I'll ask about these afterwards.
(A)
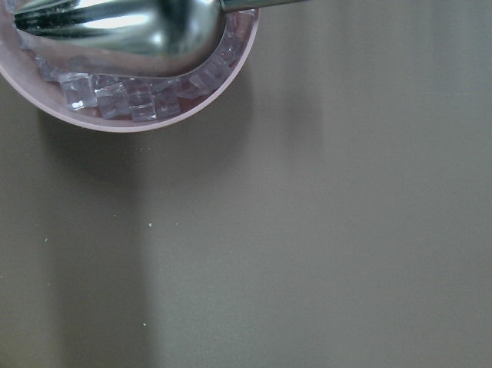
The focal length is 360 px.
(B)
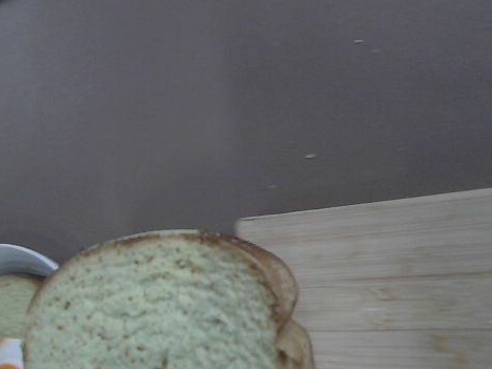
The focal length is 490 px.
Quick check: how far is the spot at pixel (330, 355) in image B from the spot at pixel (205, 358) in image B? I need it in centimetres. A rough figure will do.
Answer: 13 centimeters
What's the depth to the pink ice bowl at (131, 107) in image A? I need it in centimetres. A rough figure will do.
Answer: 30 centimeters
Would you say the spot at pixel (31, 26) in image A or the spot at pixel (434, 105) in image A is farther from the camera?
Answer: The spot at pixel (434, 105) in image A
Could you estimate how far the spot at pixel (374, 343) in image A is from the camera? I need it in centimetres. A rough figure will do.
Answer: 38 centimeters
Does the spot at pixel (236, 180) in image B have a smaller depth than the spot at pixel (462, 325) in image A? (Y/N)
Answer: Y
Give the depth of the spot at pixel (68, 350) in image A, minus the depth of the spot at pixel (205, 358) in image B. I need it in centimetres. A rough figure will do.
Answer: 21 centimeters
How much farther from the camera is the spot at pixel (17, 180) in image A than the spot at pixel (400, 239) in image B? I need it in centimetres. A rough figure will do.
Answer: 10 centimeters
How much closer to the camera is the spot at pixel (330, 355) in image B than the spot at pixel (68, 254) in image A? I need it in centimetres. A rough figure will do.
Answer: 10 centimeters
